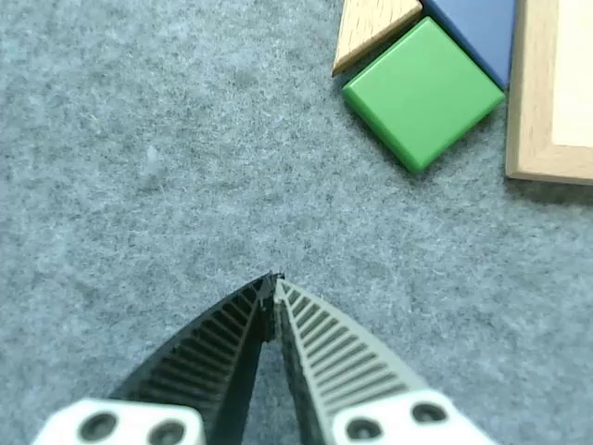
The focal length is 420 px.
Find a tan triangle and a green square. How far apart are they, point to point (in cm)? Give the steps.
Tan triangle: pixel (369, 20), depth ≈ 13.0 cm
Green square: pixel (422, 93), depth ≈ 12.7 cm
Offset across the image ≈ 2.8 cm
Depth offset = 13.0 - 12.7 = 0.3 cm
Total distance = sqrt(offset across the image^2 + depth offset^2) = sqrt(2.8^2 + 0.3^2) = 2.8 cm
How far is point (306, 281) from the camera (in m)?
0.133
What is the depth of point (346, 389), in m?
0.080
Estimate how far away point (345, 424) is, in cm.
6.9
